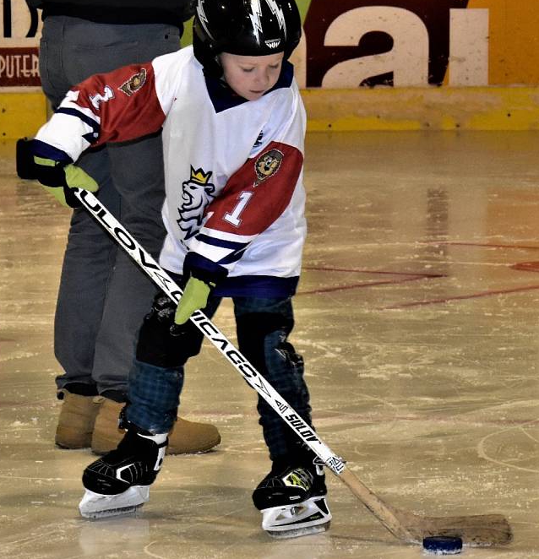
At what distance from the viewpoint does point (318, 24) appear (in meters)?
24.6

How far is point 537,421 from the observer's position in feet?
23.9

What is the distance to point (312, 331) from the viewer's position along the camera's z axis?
9.44 meters

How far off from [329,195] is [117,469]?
34.7ft

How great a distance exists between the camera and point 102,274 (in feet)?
23.3

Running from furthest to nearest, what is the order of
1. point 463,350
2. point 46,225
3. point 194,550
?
point 46,225
point 463,350
point 194,550

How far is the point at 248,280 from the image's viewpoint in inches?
235

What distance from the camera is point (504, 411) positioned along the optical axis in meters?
7.48

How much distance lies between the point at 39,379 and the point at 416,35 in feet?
55.1

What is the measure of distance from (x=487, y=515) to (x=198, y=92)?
96 cm

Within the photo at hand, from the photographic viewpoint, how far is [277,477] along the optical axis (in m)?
5.90

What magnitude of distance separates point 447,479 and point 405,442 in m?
0.55

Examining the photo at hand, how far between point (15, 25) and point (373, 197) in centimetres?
768

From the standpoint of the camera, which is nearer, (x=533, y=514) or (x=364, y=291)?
(x=533, y=514)

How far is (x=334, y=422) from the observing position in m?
7.26

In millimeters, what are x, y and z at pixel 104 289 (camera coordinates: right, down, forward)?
(-382, 22, 7120)

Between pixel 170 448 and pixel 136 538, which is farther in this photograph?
pixel 170 448

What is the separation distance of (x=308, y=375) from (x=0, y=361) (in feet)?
3.20

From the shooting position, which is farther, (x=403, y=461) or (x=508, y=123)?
(x=508, y=123)

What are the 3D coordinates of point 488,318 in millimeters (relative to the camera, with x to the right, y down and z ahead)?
(698, 125, 9793)

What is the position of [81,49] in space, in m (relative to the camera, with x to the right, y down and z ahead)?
(-0.42, -0.51, 6.84)

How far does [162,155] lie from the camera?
265 inches

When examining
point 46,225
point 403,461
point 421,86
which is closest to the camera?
point 403,461
